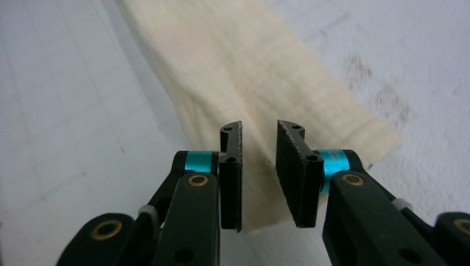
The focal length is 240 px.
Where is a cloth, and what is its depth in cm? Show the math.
Location: (241, 72)
Opposite edges: (182, 123), (308, 48)
Apparent span = √((308 − 182)² + (123 − 48)²) = 147 px
True span ≈ 9.1 cm
Distance from the camera = focal length × true span ÷ apparent span = 240 × 9.1 ÷ 147 = 14.9 cm
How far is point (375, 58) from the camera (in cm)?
14.3
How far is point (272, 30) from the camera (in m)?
0.159
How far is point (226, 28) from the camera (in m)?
0.162
